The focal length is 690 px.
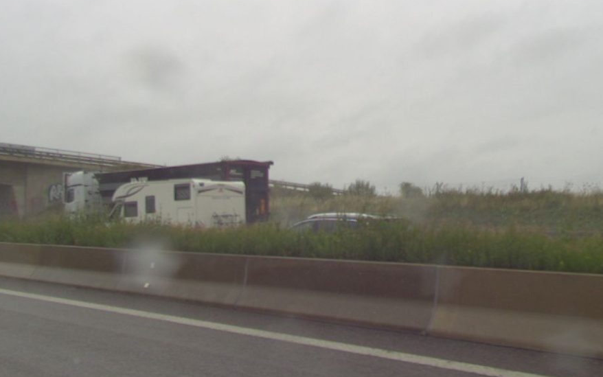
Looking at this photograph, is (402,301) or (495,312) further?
(402,301)

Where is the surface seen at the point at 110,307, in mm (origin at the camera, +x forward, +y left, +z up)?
(12176, 3306, -2033)

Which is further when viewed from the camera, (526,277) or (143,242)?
(143,242)

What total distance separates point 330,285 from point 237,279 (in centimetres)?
193

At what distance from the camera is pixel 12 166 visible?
67965 millimetres

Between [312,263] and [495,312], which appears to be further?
[312,263]

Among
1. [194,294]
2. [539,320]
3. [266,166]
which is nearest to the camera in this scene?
[539,320]

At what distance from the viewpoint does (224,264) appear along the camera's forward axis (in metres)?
11.0

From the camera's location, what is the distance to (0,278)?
16599 mm

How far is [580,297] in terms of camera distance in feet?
22.4

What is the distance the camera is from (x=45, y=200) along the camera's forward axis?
71362 mm

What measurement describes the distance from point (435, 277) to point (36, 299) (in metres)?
8.61

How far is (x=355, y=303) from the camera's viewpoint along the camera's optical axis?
8.98m

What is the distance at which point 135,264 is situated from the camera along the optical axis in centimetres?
1283

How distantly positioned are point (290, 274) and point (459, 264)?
2668mm

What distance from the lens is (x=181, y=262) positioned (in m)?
11.8

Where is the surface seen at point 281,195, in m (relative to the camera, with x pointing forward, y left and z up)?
(23.67, 0.66, -0.24)

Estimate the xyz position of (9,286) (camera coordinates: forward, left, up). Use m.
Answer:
(16.03, 6.61, -2.18)

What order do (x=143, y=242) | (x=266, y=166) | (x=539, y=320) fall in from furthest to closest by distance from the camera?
(x=266, y=166)
(x=143, y=242)
(x=539, y=320)

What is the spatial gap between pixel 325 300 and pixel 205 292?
8.51 feet

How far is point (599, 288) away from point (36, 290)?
12.0 m

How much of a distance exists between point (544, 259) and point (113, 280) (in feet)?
27.8

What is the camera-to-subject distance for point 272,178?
28830 millimetres
